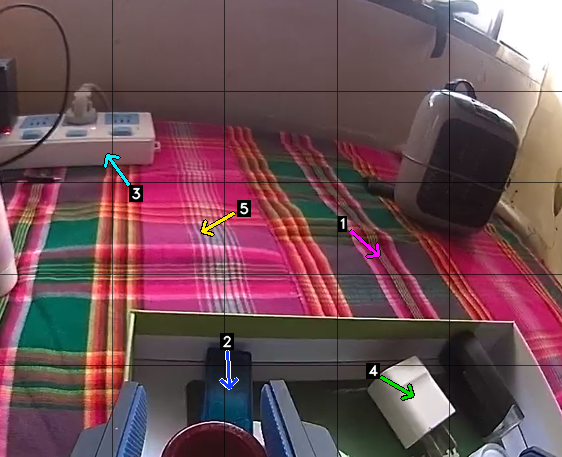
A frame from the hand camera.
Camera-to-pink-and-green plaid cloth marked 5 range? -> Approx. 0.280 meters.
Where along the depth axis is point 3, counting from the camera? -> Approx. 0.324 meters.
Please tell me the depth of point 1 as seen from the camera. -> Approx. 0.320 meters.
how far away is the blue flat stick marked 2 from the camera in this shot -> Approx. 0.163 meters.
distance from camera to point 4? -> Approx. 0.182 meters.
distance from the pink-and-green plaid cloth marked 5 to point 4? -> Approx. 0.177 meters.
